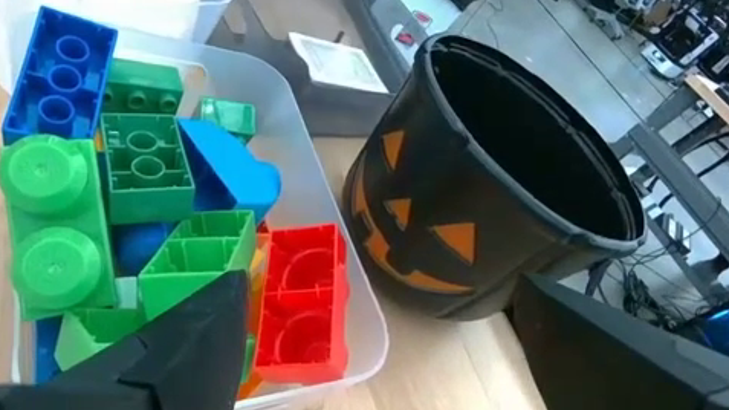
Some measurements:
distance camera point column 474, row 263
1) 282 mm 2) 543 mm
Answer: 1)
Which one is less deep in the scene, point column 301, row 286 or point column 579, row 92?
1) point column 579, row 92 2) point column 301, row 286
Answer: 2)
Now find how far point column 631, row 325 is from point column 38, row 127.
1) 128 mm 2) 48 mm 3) 78 mm 4) 210 mm
Answer: 4)
Which one is closer to the lens, point column 590, row 45 or point column 631, row 325, in this image?
1) point column 631, row 325 2) point column 590, row 45
Answer: 1)
